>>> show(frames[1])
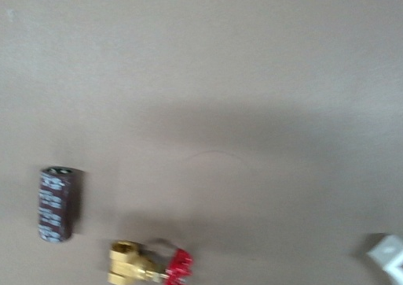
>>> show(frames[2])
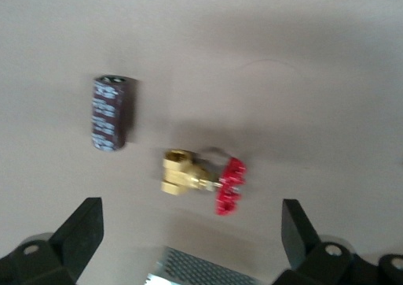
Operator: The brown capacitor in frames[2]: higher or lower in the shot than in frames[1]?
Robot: higher
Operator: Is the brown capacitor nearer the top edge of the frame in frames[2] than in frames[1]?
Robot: yes
